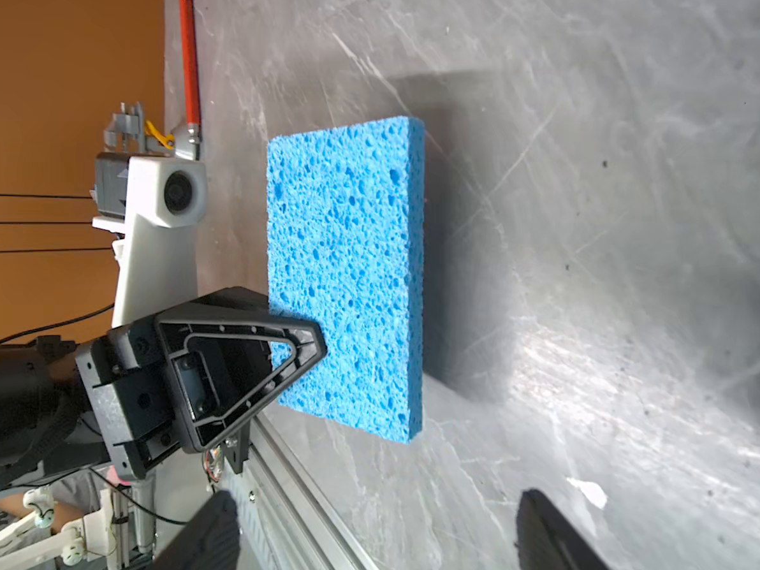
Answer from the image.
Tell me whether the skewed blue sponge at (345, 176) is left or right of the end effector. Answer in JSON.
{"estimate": "left"}
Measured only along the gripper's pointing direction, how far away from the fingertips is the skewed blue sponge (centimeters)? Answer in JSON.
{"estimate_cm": 11.5}
